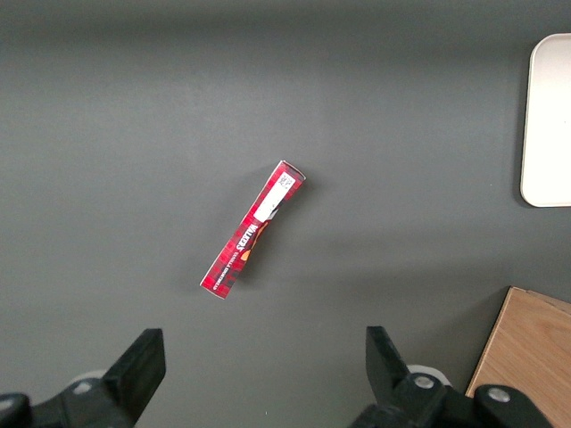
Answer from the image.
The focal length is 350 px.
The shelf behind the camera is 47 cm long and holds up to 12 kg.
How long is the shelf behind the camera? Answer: 47 cm
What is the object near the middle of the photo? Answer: A red plaid box
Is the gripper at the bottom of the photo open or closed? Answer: Open
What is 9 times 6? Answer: 54
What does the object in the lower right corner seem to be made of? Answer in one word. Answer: Wood
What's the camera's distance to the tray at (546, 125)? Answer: Seen from the camera, the tray at (546, 125) lies at a depth of 0.539 metres.
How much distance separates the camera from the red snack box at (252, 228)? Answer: The range from the camera to the red snack box at (252, 228) is 0.483 metres.
